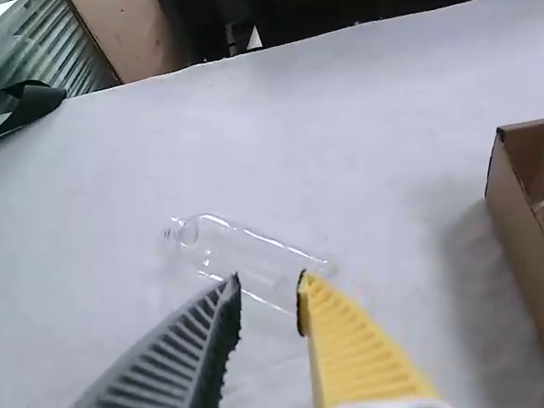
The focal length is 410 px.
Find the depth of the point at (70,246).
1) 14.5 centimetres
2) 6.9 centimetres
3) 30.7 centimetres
3
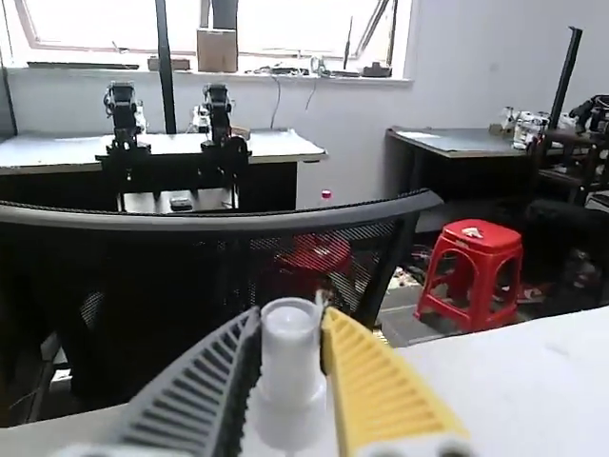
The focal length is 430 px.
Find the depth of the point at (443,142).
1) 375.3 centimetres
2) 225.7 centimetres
2
